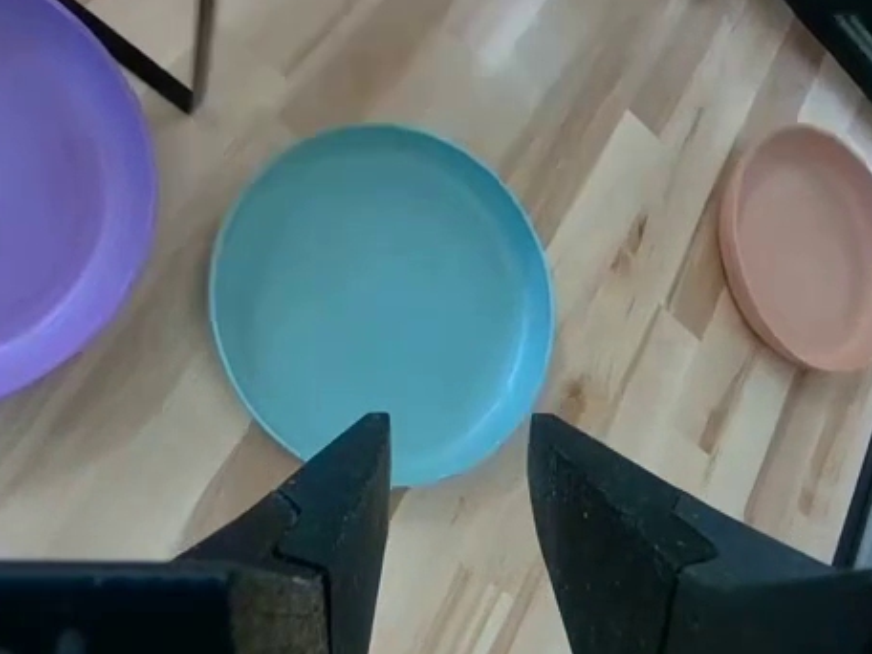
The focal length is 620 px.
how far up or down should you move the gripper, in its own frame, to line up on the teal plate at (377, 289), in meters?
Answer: down by 0.035 meters
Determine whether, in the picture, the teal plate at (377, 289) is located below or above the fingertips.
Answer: above
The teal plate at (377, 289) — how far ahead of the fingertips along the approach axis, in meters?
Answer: approximately 0.223 meters
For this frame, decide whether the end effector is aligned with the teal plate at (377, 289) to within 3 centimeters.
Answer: no
